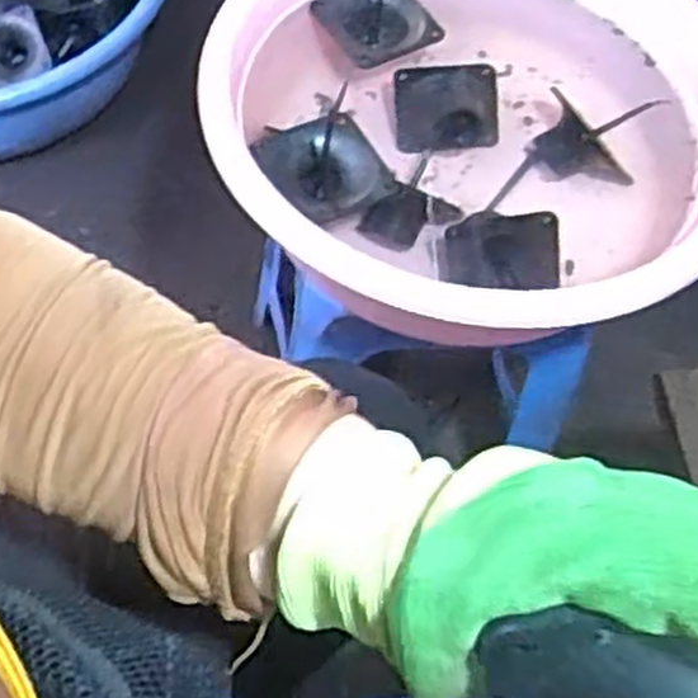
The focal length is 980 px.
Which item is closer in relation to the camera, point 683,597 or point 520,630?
point 683,597

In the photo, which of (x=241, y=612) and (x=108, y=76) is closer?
(x=241, y=612)

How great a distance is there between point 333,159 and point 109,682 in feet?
1.689

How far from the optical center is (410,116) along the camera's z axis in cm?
85.0

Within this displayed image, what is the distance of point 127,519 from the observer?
30.5cm

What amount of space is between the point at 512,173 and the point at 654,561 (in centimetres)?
67.5

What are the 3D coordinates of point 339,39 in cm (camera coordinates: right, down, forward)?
(-0.8, -27.5, 85.3)

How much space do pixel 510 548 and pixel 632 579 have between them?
28mm

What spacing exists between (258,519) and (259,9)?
2.035 feet

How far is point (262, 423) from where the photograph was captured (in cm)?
28.4

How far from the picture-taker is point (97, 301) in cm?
31.3

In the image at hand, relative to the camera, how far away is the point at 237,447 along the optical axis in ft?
0.923

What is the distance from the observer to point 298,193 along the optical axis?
0.767 m

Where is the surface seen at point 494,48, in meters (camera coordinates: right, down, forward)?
(0.136, -0.282, 0.907)

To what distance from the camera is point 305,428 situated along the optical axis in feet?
0.935

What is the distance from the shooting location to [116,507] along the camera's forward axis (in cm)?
30.4

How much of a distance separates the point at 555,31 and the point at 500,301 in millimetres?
354

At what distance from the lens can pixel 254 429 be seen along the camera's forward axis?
28.3 cm

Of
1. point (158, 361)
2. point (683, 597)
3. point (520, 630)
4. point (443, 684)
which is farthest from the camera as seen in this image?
point (158, 361)

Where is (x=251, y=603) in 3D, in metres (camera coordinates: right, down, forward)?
(-0.030, 0.076, 0.303)

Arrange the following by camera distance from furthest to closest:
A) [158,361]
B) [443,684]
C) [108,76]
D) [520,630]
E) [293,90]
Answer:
[108,76] → [293,90] → [158,361] → [443,684] → [520,630]

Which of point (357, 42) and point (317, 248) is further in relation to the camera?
point (357, 42)
